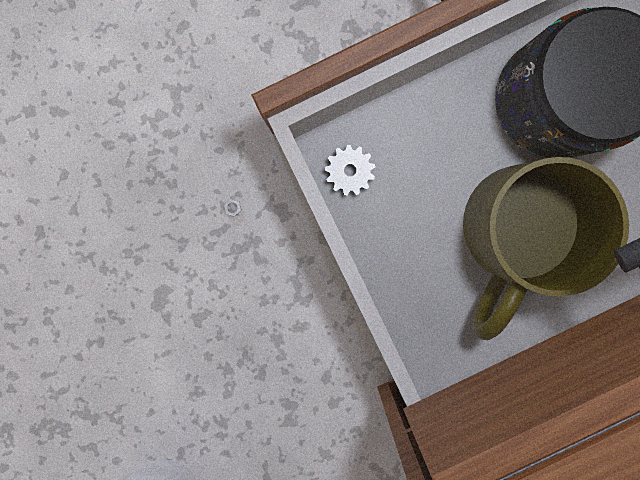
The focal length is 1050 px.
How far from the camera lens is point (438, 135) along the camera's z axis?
2.142ft

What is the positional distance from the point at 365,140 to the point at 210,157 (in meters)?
0.10

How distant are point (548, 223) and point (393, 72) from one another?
6.51 inches

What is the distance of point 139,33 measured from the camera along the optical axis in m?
0.66

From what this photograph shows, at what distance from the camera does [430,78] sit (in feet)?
2.14

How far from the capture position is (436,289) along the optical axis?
65.6 cm

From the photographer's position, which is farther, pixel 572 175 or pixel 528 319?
pixel 528 319

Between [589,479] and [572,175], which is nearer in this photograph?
[589,479]

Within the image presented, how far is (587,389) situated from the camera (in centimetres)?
39.9

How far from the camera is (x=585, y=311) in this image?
25.84 inches

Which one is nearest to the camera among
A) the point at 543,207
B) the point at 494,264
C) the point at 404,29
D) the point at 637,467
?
the point at 637,467

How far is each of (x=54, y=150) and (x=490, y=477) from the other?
1.276 ft

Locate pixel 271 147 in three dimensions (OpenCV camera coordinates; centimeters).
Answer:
(-3.1, -5.8, 66.3)

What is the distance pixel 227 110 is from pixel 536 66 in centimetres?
20.9

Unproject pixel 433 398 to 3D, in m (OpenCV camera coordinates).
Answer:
(0.055, 0.076, 0.506)

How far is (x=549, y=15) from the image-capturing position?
65.1 centimetres

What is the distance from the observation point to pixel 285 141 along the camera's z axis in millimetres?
548
